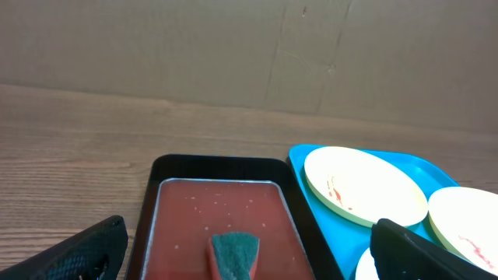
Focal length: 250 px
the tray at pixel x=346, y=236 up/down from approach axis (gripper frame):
18 centimetres down
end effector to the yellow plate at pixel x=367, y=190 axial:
26 centimetres
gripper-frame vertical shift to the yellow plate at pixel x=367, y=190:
18 centimetres down
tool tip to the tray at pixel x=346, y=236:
27 centimetres
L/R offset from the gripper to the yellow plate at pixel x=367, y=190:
19 centimetres right
